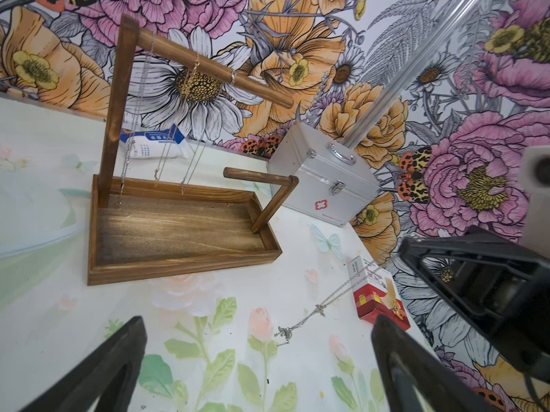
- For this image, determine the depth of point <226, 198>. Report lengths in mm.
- 490 mm
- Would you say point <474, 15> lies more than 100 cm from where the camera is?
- no
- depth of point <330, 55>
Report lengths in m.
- 0.598 m
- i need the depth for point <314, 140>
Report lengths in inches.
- 23.0 in
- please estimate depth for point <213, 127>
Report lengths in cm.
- 61.5 cm
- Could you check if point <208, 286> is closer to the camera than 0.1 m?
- no
